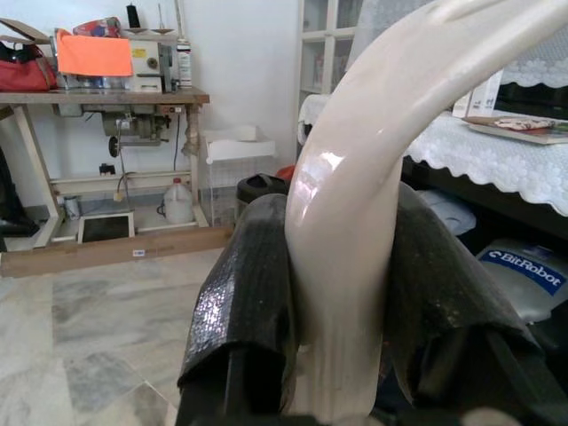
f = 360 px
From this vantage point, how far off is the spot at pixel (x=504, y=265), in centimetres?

74.3

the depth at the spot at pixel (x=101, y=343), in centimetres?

115.2

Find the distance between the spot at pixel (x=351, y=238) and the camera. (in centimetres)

6.1

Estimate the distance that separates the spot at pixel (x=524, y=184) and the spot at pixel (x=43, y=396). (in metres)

1.296

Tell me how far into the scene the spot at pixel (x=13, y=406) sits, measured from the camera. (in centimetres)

95.1

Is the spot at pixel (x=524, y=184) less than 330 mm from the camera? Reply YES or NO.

NO

